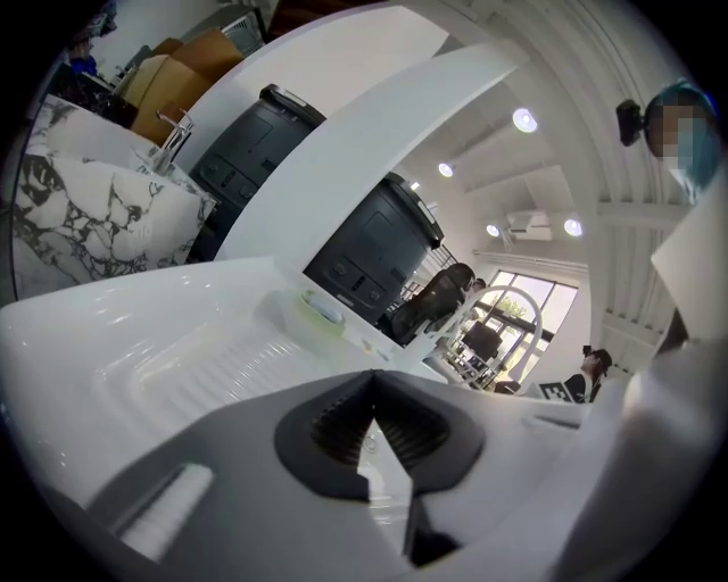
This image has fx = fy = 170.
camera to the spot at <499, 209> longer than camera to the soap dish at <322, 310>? Yes
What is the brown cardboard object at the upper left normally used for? Storing or shipping things
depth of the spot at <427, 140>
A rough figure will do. The range from the camera to the spot at <427, 140> is 414 cm.
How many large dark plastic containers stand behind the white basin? Two
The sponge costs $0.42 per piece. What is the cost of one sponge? One sponge costs $0.42.
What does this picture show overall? A fisheye view from a gripper with black fingers over a glossy white basin, in a bright room with people and equipment in the background.
